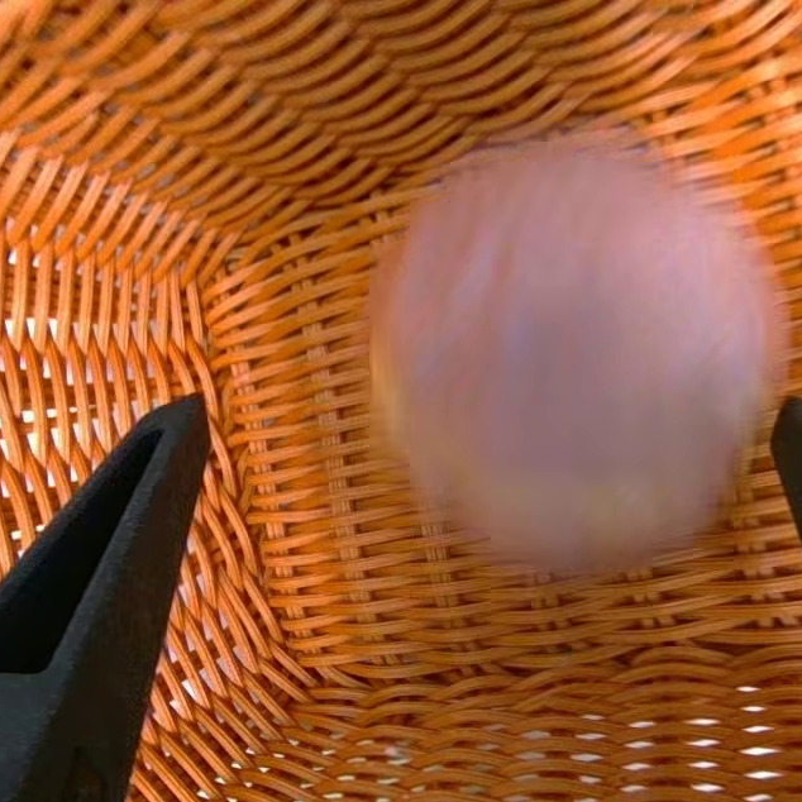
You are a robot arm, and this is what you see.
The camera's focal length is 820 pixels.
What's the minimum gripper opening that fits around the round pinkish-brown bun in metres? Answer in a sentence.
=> I'd put it at 0.093 m.
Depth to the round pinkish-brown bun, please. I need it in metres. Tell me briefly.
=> Around 0.177 m.
